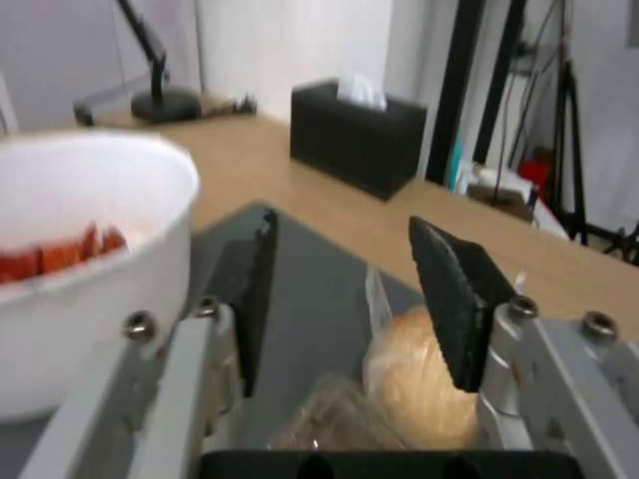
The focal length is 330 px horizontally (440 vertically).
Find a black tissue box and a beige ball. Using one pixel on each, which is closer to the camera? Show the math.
Black tissue box: pixel (367, 147), depth ≈ 49.9 cm
Beige ball: pixel (407, 378), depth ≈ 21.2 cm
Comparison: 21.2 < 49.9
Closer to the camera: beige ball
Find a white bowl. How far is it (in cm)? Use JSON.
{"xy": [134, 183], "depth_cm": 34.6}
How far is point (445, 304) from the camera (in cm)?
10.6
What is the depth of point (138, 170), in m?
0.344
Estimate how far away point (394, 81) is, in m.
0.625
